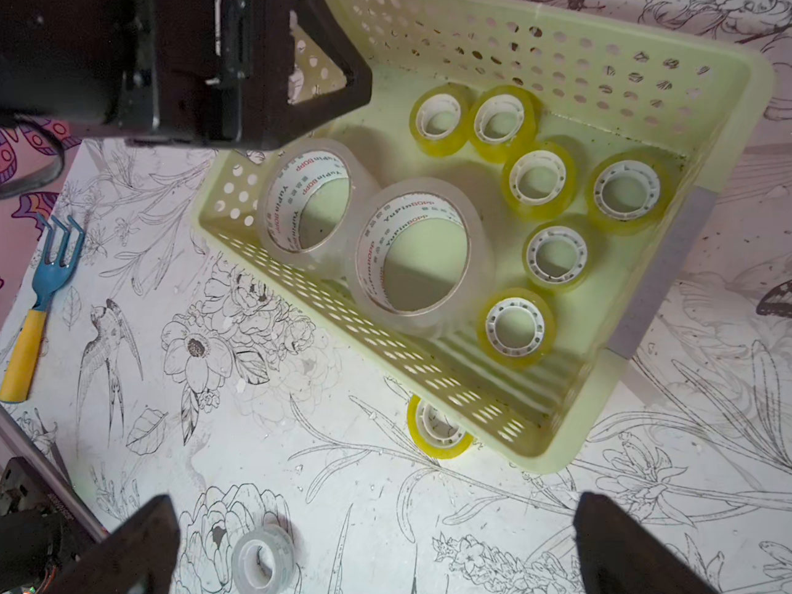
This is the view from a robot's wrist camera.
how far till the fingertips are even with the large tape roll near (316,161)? Looks like 289 mm.
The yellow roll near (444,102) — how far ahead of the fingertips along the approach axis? Estimated 293 mm.
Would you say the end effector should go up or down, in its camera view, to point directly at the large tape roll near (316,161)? Up, in the camera frame.
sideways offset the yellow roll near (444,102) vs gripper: Estimate: 50 mm right.
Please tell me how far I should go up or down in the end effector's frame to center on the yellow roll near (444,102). It's 61 mm up.
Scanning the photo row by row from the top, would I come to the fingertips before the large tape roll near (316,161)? No.
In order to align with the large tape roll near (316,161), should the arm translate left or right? From what I can see, left.
